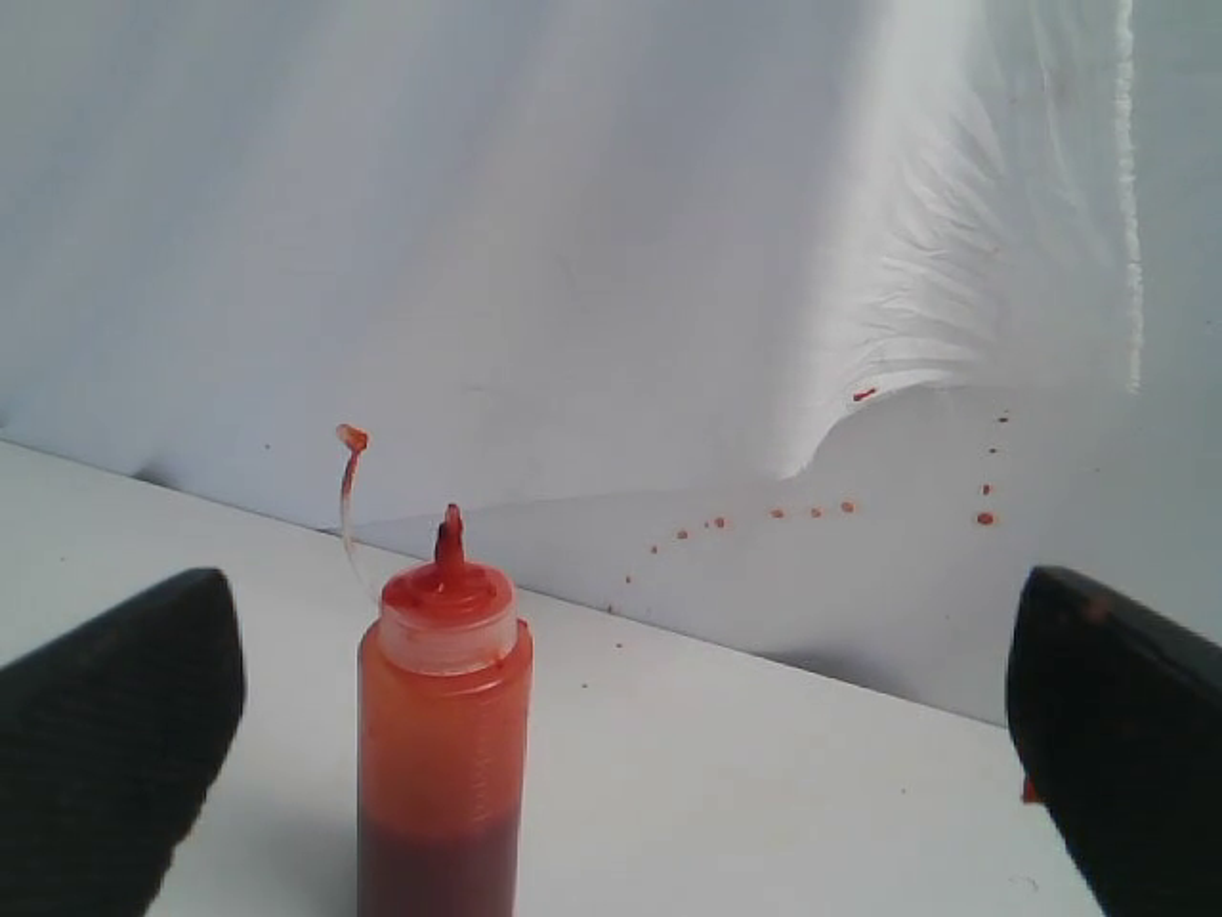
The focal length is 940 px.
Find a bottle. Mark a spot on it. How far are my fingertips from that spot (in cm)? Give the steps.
Where the fingertips would meet: at (621, 684), depth ~ 12.0 cm
Bottle: at (443, 747), depth ~ 36.4 cm
Forward = object depth - fingertip depth = 36.4 - 12.0 = 24.4 cm
Right of the fingertips ~ -6.5 cm
Down from the fingertips ~ 9.3 cm
Total distance = sqrt(forward**2 + right**2 + down**2) = sqrt(24.4**2 + (-6.5)**2 + 9.3**2) = 26.9 cm
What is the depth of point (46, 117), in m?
0.69
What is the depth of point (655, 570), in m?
0.67
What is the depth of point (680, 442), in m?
0.61
